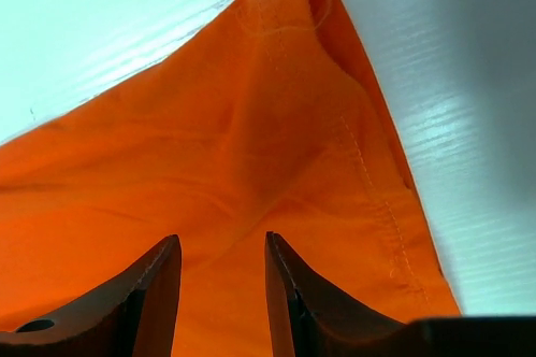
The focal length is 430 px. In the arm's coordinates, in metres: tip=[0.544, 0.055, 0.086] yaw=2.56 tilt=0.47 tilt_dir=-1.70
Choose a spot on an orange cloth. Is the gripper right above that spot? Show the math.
Orange cloth: at (258, 131)
Going straight down, the gripper lands at: (249, 182)
Gap right in the image ≈ 0.004 m
Gap up in the image ≈ 0.024 m
Image right, in the arm's axes = (cos(yaw), sin(yaw)) = (cos(2.56), sin(2.56)) = (-0.836, 0.549)
Image up, in the arm's axes = (-sin(yaw), cos(yaw)) = (-0.549, -0.836)
Move = gap right · image right + gap up · image up = 0.004 · (-0.836, 0.549) + 0.024 · (-0.549, -0.836) = (-0.017, -0.018) m
New position = tip + move = (0.544, 0.055) + (-0.017, -0.018) = (0.527, 0.037) m
Distance to move = √((-0.017)² + (-0.018)²) = 0.025 m
Lined up (within 0.02 m)? 0.025 ≥ 0.02, so no
